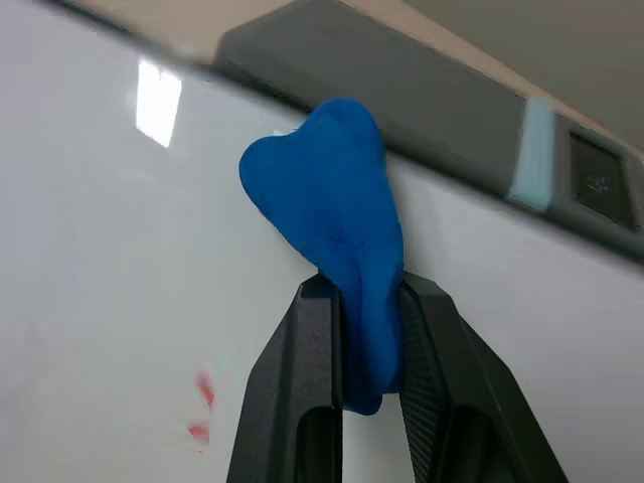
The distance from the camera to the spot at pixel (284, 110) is 136 mm.
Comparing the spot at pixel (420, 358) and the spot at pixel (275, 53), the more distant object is the spot at pixel (275, 53).
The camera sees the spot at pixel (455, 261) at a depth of 131 mm.
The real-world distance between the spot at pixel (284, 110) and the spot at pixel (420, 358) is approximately 98 mm.
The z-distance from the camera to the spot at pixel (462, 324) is 71 mm.
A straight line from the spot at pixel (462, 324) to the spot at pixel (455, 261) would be 63 mm long.
